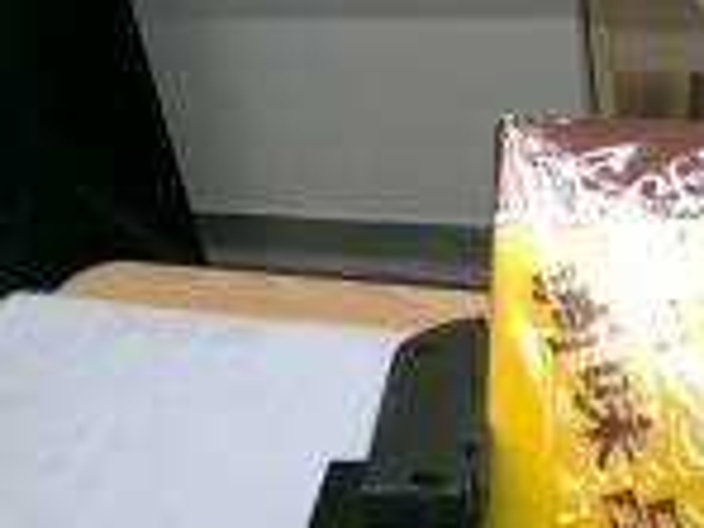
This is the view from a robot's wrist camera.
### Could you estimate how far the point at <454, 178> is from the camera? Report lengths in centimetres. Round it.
It's 157 centimeters away.

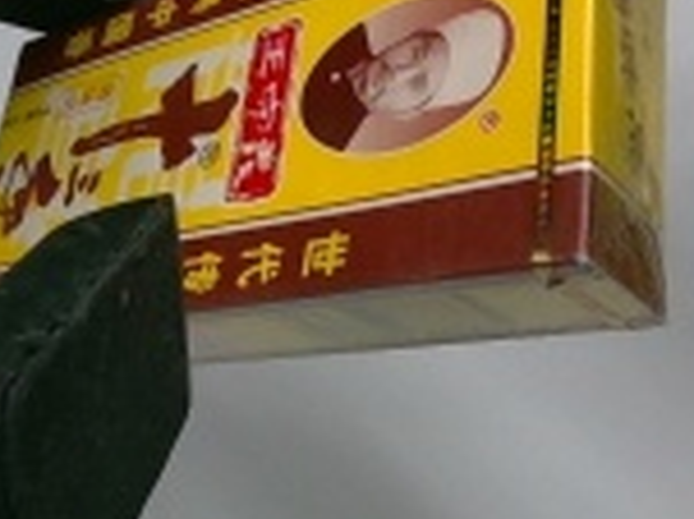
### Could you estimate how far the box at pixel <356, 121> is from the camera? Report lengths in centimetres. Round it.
It's 13 centimeters away.

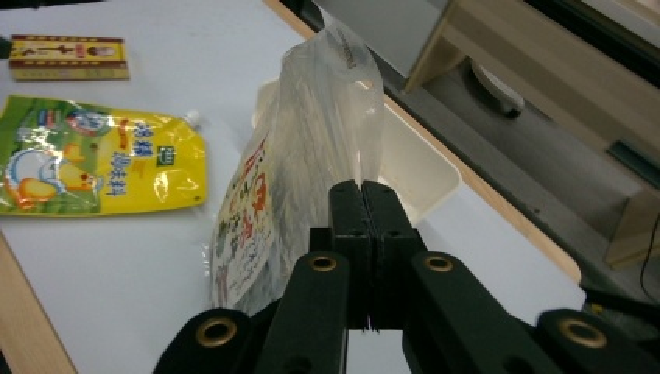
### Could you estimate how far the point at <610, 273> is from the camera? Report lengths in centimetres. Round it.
It's 136 centimeters away.

